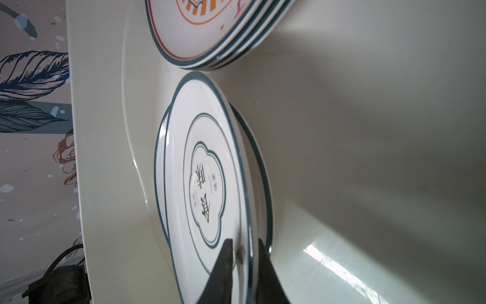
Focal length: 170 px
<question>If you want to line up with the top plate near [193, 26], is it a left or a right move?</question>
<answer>From what I can see, left.</answer>
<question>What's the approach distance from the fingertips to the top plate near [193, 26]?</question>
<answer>Something like 0.100 meters.</answer>
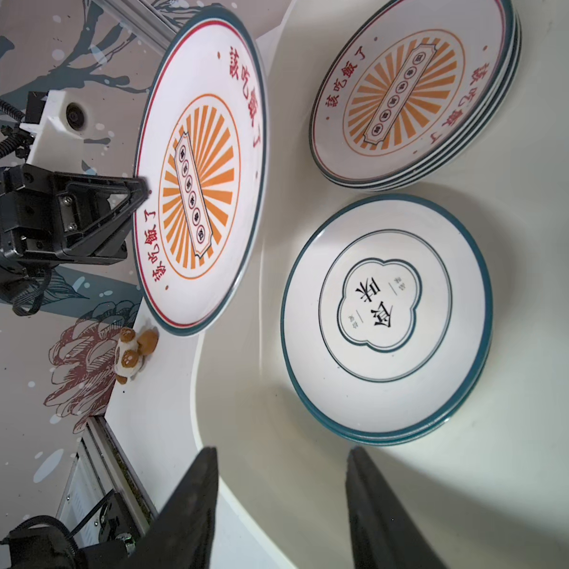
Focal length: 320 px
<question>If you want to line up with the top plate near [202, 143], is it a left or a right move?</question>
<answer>From what I can see, left.</answer>
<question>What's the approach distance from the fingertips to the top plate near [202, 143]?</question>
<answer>Something like 0.161 meters.</answer>
